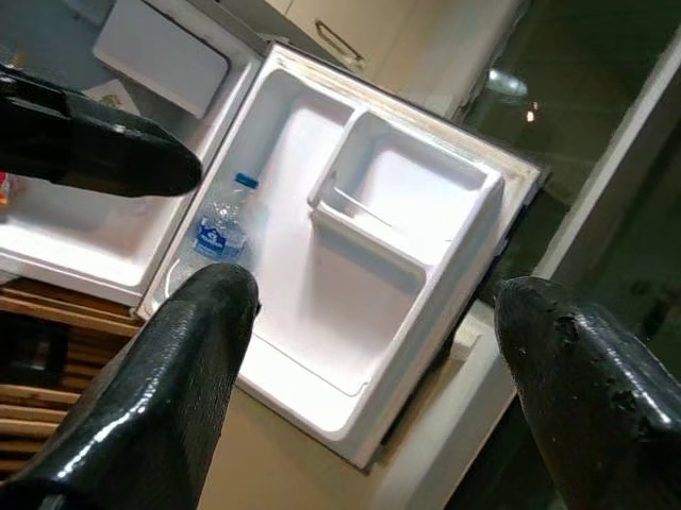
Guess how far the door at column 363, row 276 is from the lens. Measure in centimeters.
About 50.7cm
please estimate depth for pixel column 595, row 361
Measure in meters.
About 0.066m
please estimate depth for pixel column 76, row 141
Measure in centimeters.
About 13.5cm
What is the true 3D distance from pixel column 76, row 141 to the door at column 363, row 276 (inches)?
About 15.5in
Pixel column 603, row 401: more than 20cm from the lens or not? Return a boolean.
False
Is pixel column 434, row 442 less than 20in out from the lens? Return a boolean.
False
